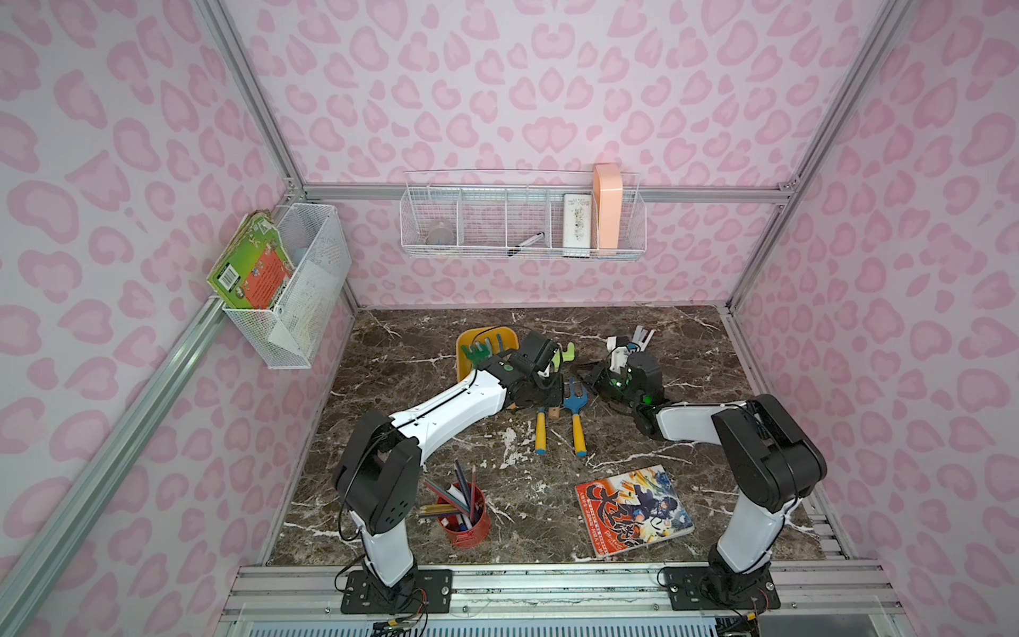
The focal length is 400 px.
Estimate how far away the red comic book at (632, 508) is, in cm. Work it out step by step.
Edge pixels: (584, 522), (680, 494)
Actual span ≈ 22.0 cm
Span in pixels = √((680 - 584)² + (522 - 494)²) = 100 px
Distance from the camera = focal length · actual span / span in pixels = 400 · 22.0 / 100 = 88.0 cm
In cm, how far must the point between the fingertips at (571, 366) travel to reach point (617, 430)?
19.8
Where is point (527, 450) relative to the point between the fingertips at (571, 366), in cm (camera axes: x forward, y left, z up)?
-0.3, 10.3, -19.7
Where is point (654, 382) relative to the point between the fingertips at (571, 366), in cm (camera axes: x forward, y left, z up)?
-18.5, -13.6, -1.8
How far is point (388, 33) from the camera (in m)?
0.755
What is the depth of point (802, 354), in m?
0.992
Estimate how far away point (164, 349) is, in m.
0.630
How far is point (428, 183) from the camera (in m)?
0.958
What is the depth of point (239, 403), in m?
0.790
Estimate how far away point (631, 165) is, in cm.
95.2
